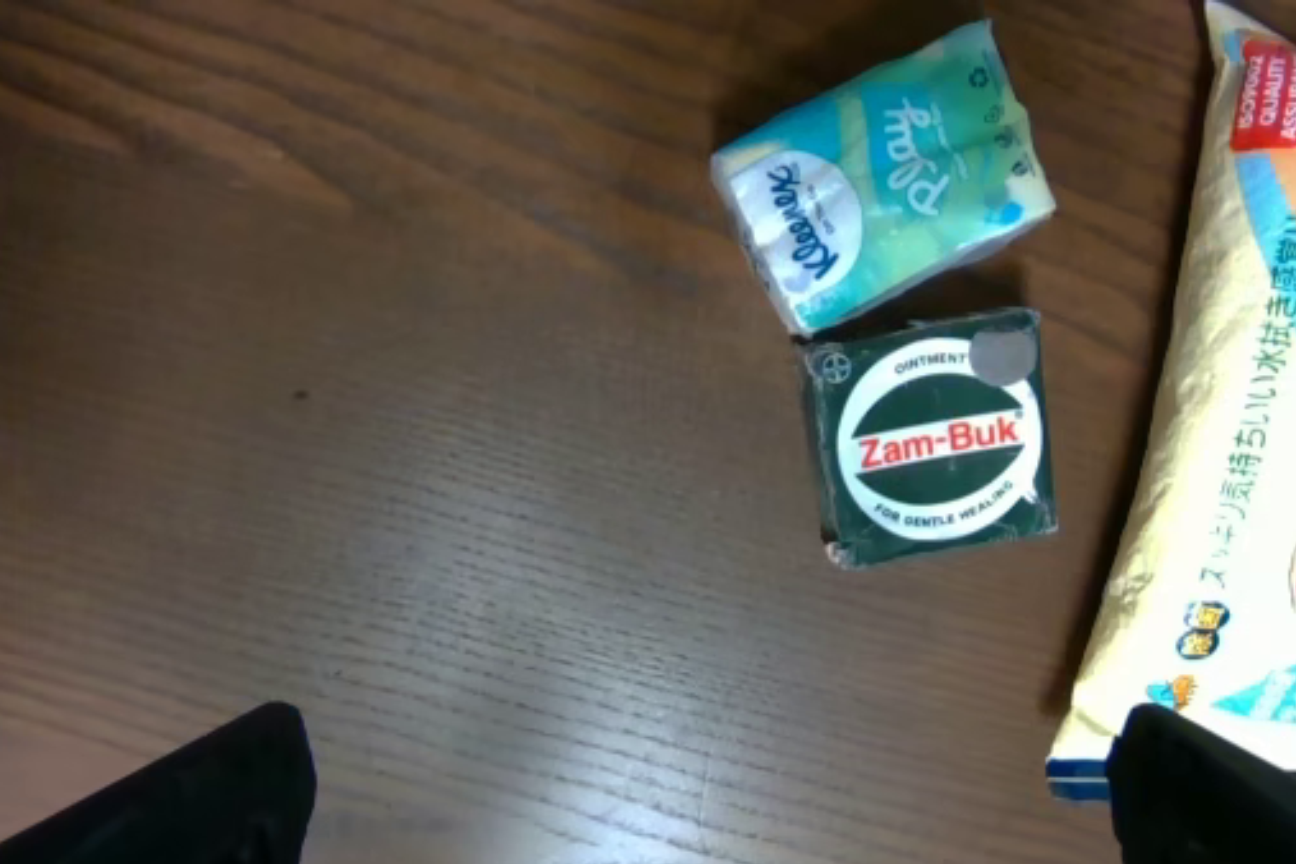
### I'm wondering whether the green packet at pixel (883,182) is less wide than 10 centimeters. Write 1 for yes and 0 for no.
1

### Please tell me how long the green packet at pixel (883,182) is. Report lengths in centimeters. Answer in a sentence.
Measured end to end, the green packet at pixel (883,182) is approximately 7.6 centimeters.

